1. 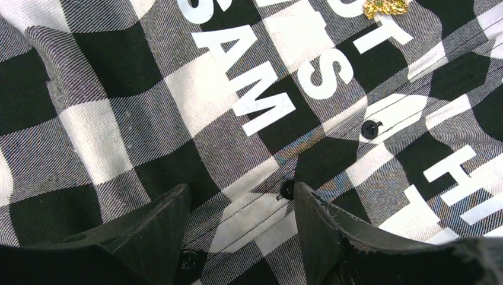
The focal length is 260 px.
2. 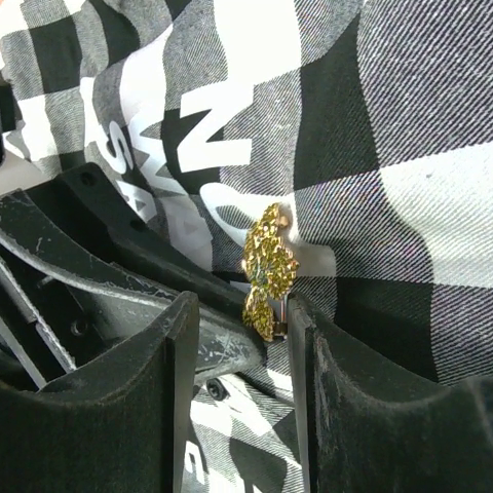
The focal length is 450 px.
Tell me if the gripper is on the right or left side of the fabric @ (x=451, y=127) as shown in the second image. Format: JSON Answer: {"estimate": "left"}
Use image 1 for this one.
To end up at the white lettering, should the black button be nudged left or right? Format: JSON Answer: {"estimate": "left"}
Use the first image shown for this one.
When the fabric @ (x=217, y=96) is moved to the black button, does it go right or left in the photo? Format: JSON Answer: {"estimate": "right"}
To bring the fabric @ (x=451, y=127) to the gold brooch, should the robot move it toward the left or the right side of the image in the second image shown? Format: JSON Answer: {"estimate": "left"}
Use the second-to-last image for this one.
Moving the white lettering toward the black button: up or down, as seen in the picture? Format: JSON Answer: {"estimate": "down"}
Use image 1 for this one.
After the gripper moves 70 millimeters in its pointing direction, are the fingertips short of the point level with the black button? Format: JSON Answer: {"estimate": false}
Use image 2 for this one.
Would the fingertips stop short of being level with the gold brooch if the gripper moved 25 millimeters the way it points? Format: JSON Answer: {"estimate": false}
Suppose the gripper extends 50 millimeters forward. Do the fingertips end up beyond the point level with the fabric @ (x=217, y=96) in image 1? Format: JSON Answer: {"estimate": true}
